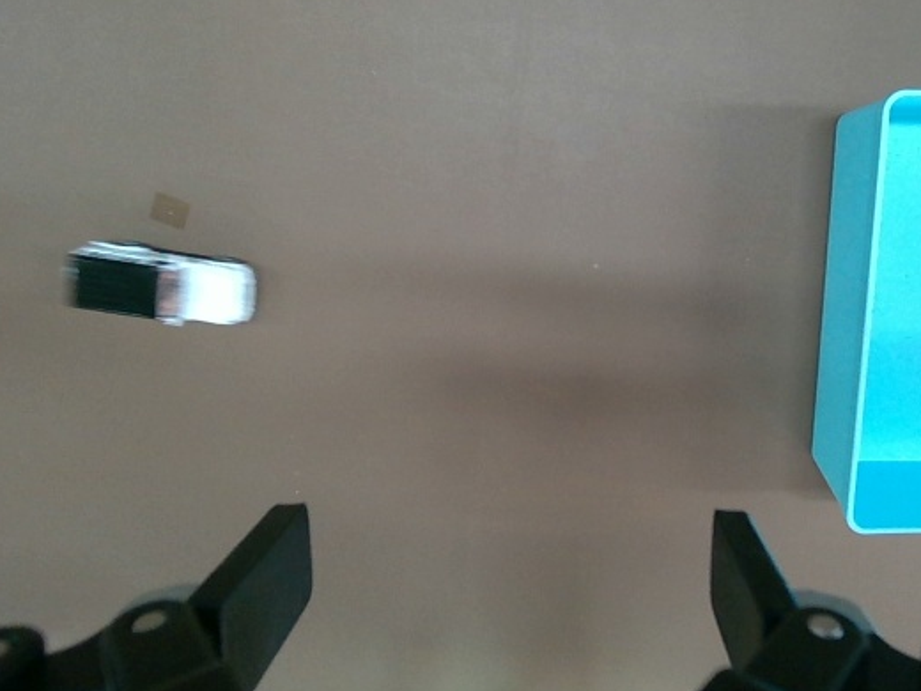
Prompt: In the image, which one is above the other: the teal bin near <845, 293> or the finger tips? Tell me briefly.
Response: The teal bin near <845, 293> appears above the finger tips in the image.

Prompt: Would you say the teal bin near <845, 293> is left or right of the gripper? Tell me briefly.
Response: In this image, the teal bin near <845, 293> sits on the gripper's right.

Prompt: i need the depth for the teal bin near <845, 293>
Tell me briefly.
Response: The camera sees the teal bin near <845, 293> at a depth of 52.3 centimeters.

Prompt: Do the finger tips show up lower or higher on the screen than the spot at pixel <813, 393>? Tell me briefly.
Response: The finger tips are lower in the shot.

